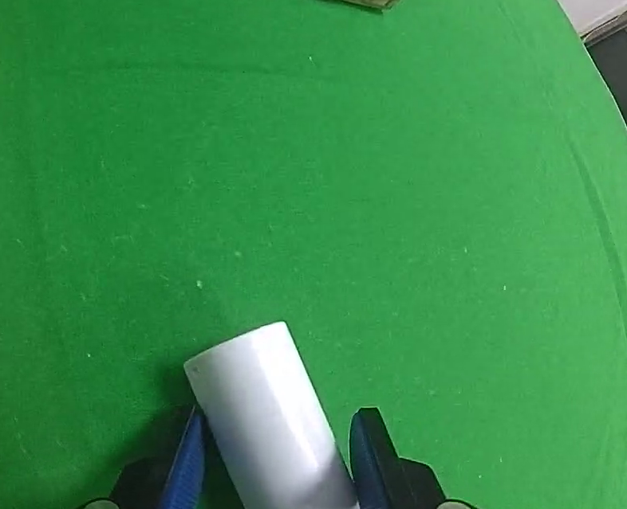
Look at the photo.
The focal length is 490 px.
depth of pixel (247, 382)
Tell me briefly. Close to 10.3 centimeters.
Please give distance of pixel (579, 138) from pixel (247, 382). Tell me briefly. 36.7 centimeters or so.
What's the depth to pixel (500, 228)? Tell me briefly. Close to 23.1 centimeters.
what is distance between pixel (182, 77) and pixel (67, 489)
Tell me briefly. About 12.4 centimeters, straight-line.
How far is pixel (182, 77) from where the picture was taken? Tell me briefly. Looks like 14.7 centimeters.
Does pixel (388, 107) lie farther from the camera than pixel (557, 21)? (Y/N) N
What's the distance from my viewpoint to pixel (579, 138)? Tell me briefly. Approximately 35.6 centimeters.
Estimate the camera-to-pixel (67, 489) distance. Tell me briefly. It's roughly 9.5 centimeters from the lens.
